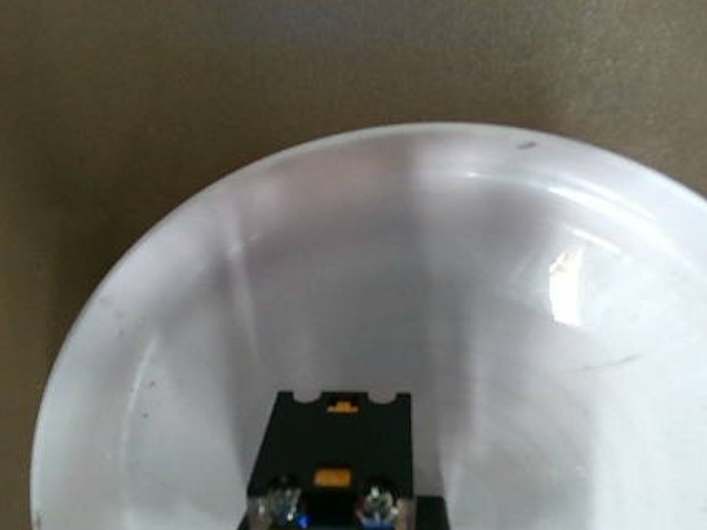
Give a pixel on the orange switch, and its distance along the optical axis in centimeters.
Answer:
[336, 457], 11.8 centimeters

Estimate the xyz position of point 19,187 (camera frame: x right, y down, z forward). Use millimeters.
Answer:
(-77, -17, 153)

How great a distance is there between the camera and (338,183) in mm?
131

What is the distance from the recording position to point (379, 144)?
12.2 cm

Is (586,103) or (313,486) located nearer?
(313,486)

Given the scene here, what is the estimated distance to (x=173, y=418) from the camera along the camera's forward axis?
0.154 metres

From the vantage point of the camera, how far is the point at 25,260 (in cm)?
15.6

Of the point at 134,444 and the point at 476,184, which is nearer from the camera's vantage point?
the point at 476,184

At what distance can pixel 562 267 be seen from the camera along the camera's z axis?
136 mm

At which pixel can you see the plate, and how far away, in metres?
[656,401], 0.139 metres

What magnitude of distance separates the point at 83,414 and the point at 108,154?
0.059 metres

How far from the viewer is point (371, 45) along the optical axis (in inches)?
5.36

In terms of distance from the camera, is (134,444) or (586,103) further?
(134,444)

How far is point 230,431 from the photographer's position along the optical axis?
0.505 feet

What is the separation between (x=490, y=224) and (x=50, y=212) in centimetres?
10.1

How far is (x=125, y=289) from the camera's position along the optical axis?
0.138 metres

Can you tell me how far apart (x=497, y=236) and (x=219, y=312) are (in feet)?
0.210

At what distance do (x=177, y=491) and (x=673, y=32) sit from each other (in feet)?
0.498

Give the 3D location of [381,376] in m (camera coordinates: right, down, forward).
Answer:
(0.007, 0.026, 0.147)
